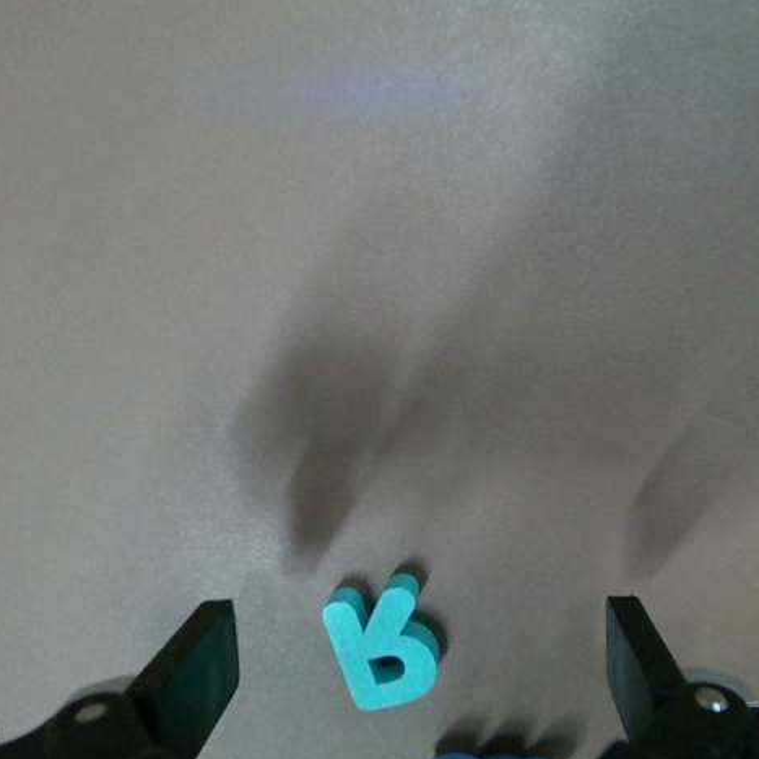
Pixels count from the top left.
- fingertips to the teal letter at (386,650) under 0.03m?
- Yes.
